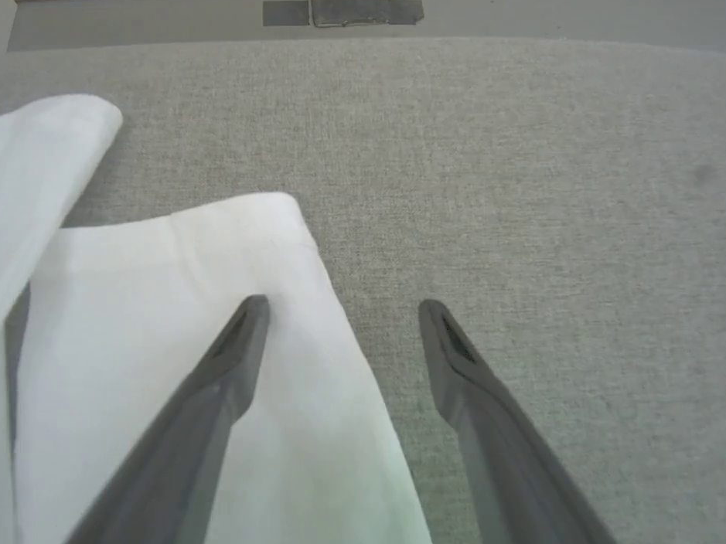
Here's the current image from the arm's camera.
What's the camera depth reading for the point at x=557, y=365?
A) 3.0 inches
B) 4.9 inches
B)
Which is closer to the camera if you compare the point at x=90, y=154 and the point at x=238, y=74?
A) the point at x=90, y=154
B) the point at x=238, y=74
A)
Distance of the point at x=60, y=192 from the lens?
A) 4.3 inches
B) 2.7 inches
A)
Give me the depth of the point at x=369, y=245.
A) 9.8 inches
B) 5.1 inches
B)
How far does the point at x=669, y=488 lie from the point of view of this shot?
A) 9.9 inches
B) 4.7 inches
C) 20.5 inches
B)
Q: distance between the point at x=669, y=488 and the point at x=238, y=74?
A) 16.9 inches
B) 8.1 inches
B)
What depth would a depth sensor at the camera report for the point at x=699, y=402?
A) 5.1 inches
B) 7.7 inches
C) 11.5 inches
A)
